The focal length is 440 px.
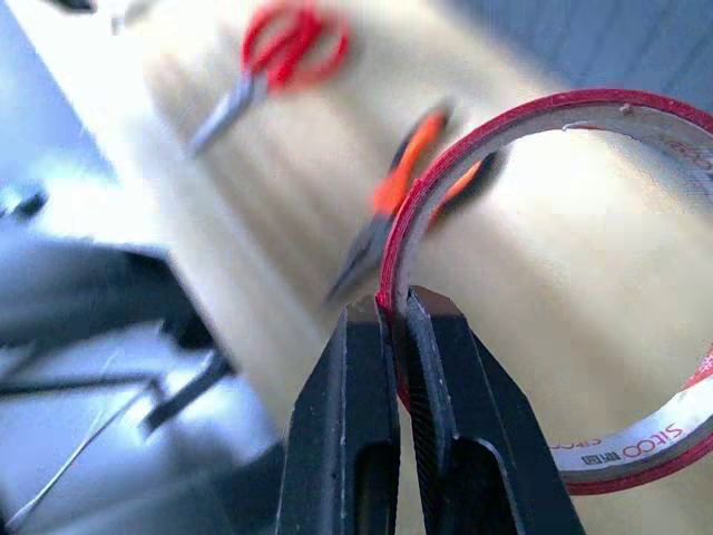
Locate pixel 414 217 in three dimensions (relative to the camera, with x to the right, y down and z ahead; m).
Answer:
(0.013, -0.010, 0.093)

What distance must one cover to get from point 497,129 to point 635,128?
1.21 inches

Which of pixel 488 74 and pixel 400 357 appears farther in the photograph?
pixel 488 74

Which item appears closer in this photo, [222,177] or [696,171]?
[696,171]

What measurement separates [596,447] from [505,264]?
0.567ft

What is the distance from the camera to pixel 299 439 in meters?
0.064

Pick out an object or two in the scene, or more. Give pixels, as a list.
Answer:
- red band (535,280)

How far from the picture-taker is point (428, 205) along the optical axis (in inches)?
3.66

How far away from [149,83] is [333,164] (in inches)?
7.16

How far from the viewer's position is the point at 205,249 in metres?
0.301

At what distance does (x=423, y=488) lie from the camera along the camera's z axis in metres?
0.069

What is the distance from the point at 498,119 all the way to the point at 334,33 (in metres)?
0.300

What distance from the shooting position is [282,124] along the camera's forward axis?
12.82 inches

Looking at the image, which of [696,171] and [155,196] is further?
[155,196]

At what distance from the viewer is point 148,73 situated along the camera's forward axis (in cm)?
36.4

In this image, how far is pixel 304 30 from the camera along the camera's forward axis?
343 millimetres

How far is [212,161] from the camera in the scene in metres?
0.324

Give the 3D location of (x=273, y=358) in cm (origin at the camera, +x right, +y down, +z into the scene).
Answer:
(-4.8, 5.7, 26.9)
